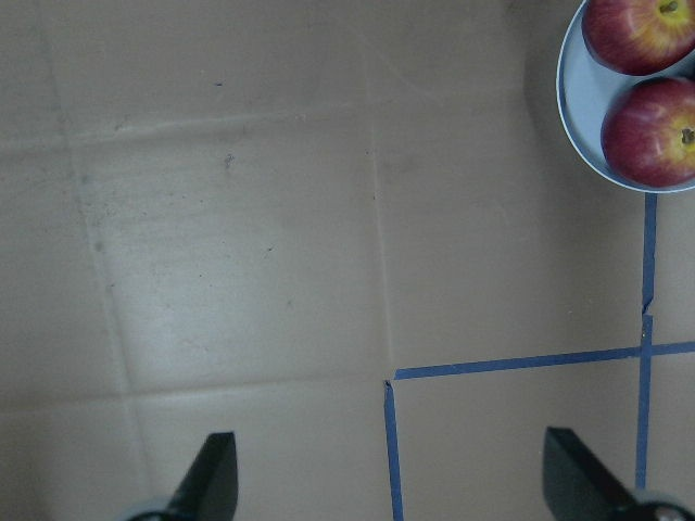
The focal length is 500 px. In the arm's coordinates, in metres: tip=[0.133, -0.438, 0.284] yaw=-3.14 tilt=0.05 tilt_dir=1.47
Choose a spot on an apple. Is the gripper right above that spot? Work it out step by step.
Apple: at (647, 130)
Where the gripper would land: (367, 276)
Offset right in the image: about 0.194 m
Offset up in the image: about 0.115 m
Image right, in the arm's axes = (cos(yaw), sin(yaw)) = (cos(-3.14), sin(-3.14)) = (-1.000, -0.002)
Image up, in the arm's axes = (-sin(yaw), cos(yaw)) = (0.002, -1.000)
Move = offset right * image right + offset up * image up = 0.194 * (-1.000, -0.002) + 0.115 * (0.002, -1.000) = (-0.194, -0.115) m
Target = tip + move = (0.133, -0.438) + (-0.194, -0.115) = (-0.061, -0.553) m
Length of the move = sqrt((-0.194)^2 + (-0.115)^2) = 0.226 m
Lined up (within 0.02 m)? 0.226 >= 0.02, so no
